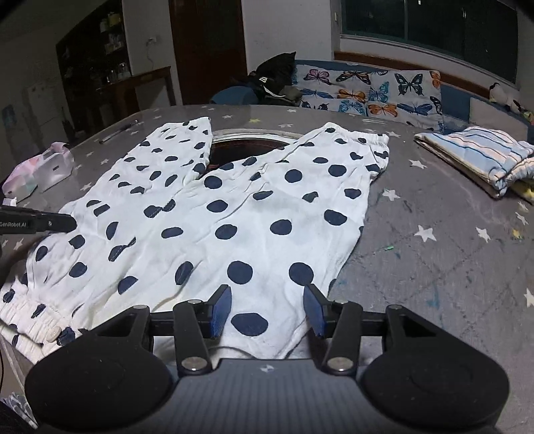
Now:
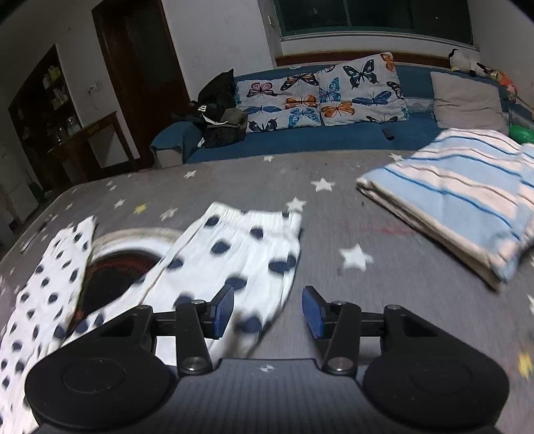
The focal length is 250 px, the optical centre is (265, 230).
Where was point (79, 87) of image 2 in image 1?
[137, 37]
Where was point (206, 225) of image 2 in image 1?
[326, 131]
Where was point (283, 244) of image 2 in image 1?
[379, 147]
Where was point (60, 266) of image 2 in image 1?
[176, 142]
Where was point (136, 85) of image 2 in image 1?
[195, 46]
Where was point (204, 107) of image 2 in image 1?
[265, 78]
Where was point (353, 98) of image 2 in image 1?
[398, 103]
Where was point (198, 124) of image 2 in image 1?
[257, 92]
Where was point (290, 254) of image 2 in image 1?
[384, 152]
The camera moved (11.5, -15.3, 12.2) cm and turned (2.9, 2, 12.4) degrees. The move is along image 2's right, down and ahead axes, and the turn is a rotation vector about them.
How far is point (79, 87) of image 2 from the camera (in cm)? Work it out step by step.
Match in image 1: (137, 37)
Lens distortion: too large to triangulate
Depth by eye ≈ 190.6 cm
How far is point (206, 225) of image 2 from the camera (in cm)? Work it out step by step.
Match in image 1: (326, 131)
Lens distortion: too large to triangulate
Depth by eye ≈ 26.6 cm
